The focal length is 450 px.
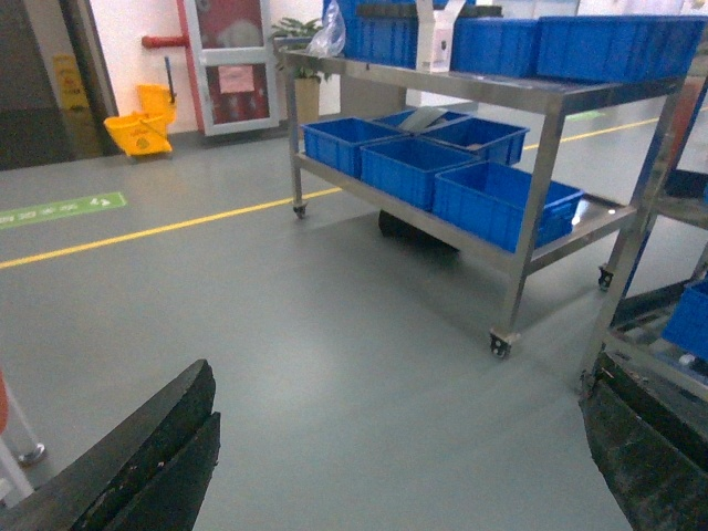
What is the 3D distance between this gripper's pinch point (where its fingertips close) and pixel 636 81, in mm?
1599

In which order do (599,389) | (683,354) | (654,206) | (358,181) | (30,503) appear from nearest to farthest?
(30,503)
(599,389)
(654,206)
(683,354)
(358,181)

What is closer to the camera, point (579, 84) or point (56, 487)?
point (56, 487)

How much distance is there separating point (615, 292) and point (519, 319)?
577 mm

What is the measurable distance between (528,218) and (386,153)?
3.071 ft

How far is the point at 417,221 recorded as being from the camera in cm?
175.8

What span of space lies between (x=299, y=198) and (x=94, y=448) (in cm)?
258.6

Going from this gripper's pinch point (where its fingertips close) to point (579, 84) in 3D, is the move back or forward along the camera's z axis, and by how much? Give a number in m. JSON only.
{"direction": "forward", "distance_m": 1.236}

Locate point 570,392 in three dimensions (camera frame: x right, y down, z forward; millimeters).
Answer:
(681, 386, 1465)

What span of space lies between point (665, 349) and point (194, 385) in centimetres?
166.3

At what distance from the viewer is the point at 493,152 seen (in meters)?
2.108

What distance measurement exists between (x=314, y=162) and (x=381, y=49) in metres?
0.669

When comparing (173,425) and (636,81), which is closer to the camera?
(173,425)

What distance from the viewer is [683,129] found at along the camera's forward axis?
39.84 inches

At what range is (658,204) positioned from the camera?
1091mm

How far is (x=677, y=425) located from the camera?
80 mm

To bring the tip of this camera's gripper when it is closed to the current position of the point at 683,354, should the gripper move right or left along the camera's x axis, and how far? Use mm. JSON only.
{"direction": "right", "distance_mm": 943}

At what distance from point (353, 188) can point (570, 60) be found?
99.4 cm

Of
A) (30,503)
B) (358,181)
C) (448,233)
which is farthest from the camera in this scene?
(358,181)

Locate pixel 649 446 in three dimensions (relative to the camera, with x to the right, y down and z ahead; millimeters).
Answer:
(50, 30, 78)

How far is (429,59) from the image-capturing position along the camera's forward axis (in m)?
1.610

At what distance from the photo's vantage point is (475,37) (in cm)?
159.7

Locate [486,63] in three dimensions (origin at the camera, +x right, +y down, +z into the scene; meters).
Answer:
(0.442, -0.766, 1.603)

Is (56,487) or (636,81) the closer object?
(56,487)

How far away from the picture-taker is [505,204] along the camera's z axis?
143.2 cm

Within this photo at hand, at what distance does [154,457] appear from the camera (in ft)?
0.257

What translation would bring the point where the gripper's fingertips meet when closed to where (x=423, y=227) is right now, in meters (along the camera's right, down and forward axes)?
(0.222, -0.209, 1.637)
